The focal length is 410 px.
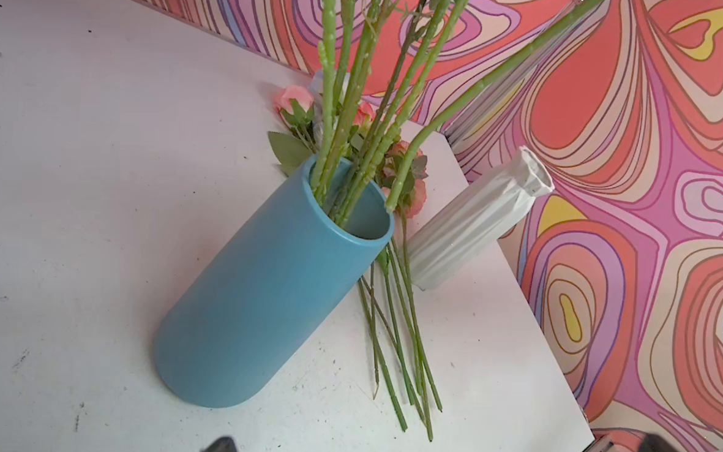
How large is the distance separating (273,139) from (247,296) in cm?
35.9

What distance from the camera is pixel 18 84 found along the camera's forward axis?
0.44 meters

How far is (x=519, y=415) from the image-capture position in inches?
22.90

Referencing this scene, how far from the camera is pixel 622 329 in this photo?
0.70 m

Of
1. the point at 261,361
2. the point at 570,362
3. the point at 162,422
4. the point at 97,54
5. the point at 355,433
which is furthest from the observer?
the point at 570,362

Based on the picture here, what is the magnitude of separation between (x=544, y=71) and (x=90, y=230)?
0.87 metres

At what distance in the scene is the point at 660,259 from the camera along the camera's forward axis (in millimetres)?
657

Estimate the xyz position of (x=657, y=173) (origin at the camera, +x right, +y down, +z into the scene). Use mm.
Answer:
(548, -92, 676)

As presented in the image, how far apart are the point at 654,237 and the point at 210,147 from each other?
2.395 ft

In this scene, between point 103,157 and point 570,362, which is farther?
point 570,362

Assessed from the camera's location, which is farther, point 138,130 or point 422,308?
point 422,308

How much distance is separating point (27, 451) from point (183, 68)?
1.402ft

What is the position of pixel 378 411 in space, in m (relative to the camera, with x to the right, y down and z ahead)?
(0.022, 0.190, 0.453)

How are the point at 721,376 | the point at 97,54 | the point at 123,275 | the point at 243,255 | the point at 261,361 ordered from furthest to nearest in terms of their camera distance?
the point at 721,376, the point at 97,54, the point at 123,275, the point at 261,361, the point at 243,255

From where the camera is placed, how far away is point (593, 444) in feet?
2.19

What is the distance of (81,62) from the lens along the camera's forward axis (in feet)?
1.61

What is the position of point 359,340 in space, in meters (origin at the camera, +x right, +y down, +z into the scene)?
(0.003, 0.127, 0.494)

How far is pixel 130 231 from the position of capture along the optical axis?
416mm

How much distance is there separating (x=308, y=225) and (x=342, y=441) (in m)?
0.26

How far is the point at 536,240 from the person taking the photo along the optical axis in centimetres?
84.8

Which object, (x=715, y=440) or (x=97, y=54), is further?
(x=715, y=440)

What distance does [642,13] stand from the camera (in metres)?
0.72

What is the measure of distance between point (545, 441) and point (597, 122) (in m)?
0.58
